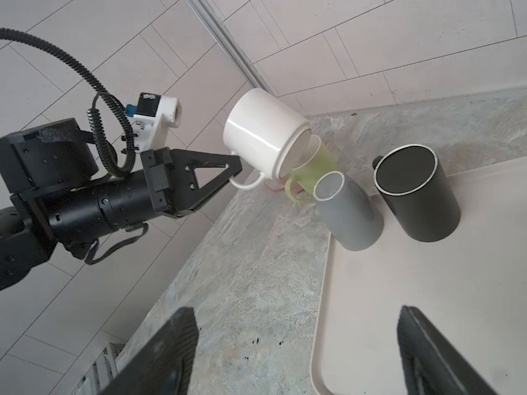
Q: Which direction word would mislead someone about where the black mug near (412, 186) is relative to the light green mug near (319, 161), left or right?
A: Left
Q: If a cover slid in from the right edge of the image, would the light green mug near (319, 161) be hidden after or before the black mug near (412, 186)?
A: After
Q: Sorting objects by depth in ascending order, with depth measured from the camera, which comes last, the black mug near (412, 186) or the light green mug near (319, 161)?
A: The light green mug
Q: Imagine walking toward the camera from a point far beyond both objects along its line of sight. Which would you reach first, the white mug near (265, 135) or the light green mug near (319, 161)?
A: The light green mug
